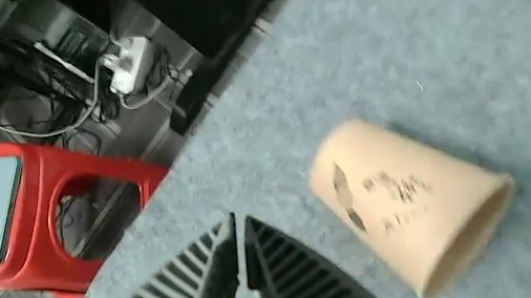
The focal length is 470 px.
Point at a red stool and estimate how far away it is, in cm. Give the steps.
Location: (54, 173)
Opposite edges: (42, 289), (61, 149)
Span in the image = sqrt((61 - 42)**2 + (289 - 149)**2) = 141 px
Actual span ~ 29.5 cm
Depth = focal length * actual span / span in the image = 470 * 29.5 / 141 = 98.3 cm
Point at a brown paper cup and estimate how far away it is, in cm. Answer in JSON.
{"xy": [427, 210], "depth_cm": 22.1}
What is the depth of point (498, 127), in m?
0.270
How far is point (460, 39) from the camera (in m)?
0.289
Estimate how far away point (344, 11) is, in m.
0.327
